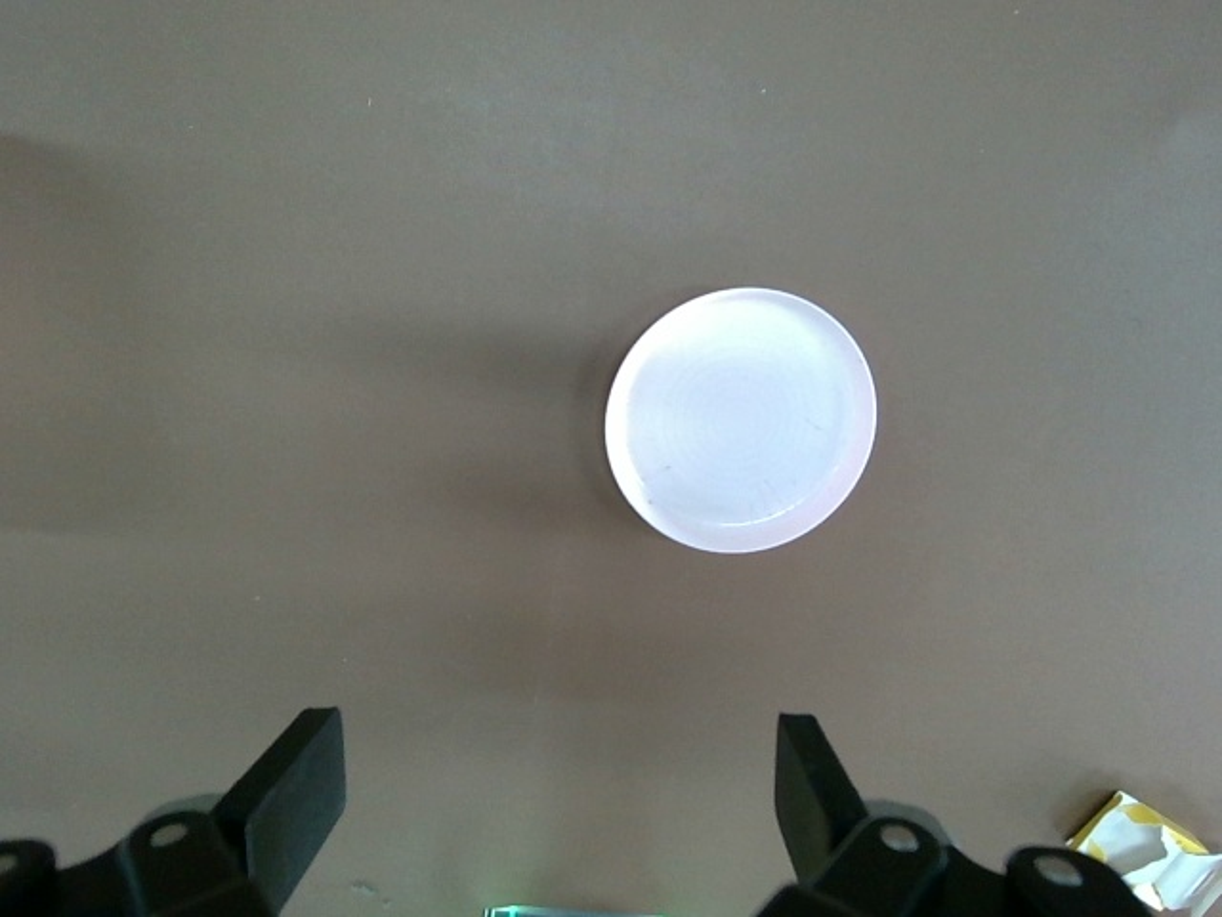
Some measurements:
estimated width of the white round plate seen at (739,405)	18.5 cm
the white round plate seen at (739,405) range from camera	50.7 cm
